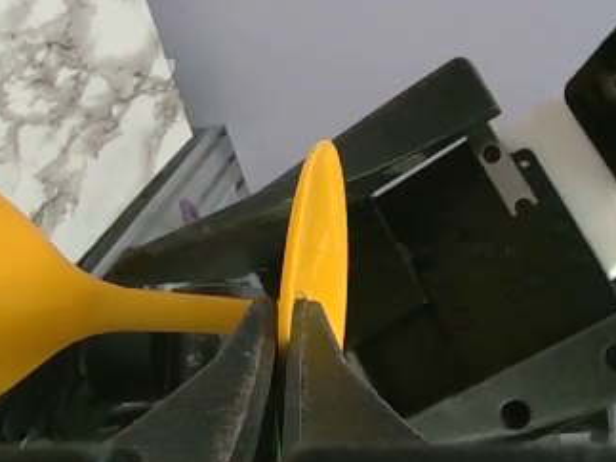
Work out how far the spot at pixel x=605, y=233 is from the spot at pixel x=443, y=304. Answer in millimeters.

55 millimetres

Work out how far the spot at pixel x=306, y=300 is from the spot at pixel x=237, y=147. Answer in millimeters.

636 millimetres

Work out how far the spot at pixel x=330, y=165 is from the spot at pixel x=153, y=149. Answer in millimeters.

499 millimetres

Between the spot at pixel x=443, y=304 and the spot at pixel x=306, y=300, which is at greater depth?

The spot at pixel x=443, y=304

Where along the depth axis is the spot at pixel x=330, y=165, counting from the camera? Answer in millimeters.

165 millimetres

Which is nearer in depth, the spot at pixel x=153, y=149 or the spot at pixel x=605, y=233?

The spot at pixel x=605, y=233

